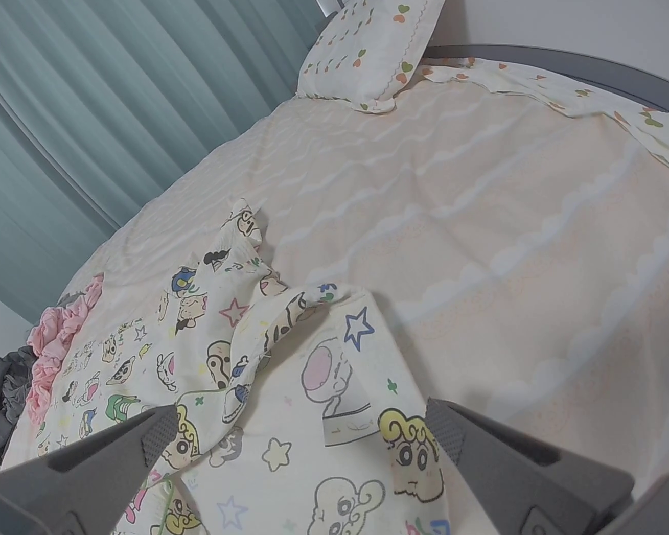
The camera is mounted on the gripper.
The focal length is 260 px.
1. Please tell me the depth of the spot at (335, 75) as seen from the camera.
Depth: 558 millimeters.
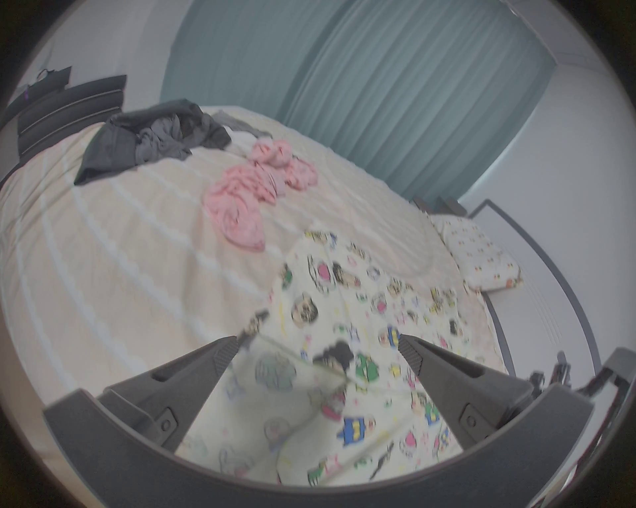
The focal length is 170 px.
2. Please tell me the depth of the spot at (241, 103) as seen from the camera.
Depth: 1108 millimeters.
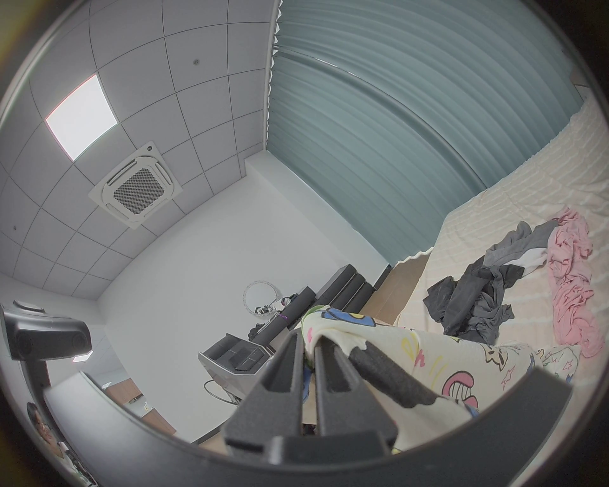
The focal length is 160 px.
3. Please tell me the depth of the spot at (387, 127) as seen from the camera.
Depth: 1159 millimeters.
